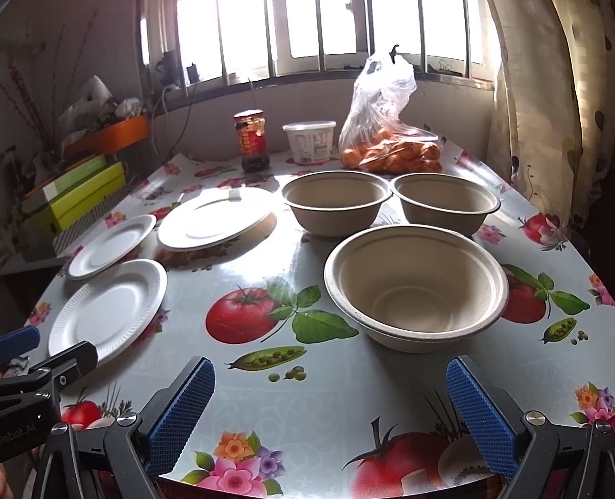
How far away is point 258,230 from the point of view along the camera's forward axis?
360 mm

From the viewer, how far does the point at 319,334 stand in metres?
0.207

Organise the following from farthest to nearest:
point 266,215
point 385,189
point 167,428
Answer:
point 266,215
point 385,189
point 167,428

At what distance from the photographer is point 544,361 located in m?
0.143

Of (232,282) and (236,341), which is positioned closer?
(236,341)

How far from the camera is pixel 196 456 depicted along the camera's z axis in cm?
12.7

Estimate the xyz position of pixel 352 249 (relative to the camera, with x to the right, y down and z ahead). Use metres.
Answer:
(0.036, 0.000, 0.226)

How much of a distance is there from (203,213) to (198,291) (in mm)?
185

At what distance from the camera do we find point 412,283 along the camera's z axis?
0.233 meters

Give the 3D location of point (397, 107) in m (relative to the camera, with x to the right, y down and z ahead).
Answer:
(0.152, -0.255, 0.435)

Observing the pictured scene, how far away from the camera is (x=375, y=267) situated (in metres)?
0.232

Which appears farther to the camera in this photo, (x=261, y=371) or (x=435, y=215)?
(x=435, y=215)

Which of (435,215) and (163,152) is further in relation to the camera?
(163,152)

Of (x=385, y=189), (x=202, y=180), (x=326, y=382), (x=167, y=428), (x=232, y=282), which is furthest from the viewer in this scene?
(x=202, y=180)

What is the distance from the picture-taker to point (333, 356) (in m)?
0.188

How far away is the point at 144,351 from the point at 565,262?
18.06 inches

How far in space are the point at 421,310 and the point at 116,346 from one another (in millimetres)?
269

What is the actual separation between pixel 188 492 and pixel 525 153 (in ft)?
2.369

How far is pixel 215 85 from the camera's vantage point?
2.344 ft

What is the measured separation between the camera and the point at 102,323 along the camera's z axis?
243 millimetres

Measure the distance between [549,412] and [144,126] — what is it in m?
1.043

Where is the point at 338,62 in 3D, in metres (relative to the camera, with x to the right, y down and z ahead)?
(0.076, -0.548, 0.684)

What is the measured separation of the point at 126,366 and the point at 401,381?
0.735ft
